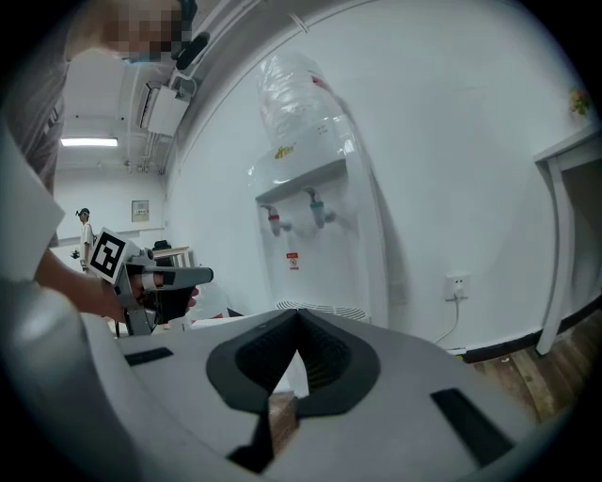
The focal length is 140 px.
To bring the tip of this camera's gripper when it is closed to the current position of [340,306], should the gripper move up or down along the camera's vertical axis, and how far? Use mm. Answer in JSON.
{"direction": "down", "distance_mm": 95}

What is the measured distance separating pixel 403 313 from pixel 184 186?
8.624 feet

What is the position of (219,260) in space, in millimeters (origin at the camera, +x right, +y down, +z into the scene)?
(-683, 192, 1115)

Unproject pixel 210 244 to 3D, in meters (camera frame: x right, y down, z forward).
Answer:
(-0.840, 0.061, 1.210)

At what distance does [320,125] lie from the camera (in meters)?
0.242

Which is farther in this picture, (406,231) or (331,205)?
(406,231)

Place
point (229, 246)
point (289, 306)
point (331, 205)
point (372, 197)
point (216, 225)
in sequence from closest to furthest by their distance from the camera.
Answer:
point (372, 197), point (331, 205), point (289, 306), point (229, 246), point (216, 225)

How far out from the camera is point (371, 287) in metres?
0.224

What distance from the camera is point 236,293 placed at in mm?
1007

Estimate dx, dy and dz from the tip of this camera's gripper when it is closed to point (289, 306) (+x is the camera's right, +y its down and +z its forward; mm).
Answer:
(-19, 120, 232)

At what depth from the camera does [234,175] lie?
0.904 metres

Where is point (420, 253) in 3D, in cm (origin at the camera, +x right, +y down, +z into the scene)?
(39.5, 5.2, 38.1)

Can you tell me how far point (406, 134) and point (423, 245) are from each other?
385 mm

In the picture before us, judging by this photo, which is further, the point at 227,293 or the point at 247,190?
the point at 227,293

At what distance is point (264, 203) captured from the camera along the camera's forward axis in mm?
370

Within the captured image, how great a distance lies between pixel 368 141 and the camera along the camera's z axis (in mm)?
436

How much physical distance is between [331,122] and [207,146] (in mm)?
1602

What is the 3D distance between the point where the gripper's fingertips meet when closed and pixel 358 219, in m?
0.184

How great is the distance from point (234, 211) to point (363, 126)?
883 millimetres

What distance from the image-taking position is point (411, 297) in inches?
15.71

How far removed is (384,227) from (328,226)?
0.900ft

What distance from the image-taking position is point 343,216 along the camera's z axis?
0.887 ft

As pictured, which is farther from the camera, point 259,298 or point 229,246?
point 229,246

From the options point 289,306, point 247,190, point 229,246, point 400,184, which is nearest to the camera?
point 289,306

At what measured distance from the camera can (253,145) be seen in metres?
0.781

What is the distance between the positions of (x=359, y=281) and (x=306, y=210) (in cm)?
18.9

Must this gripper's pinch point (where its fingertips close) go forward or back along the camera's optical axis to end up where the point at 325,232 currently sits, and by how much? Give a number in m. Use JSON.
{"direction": "forward", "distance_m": 0.189}
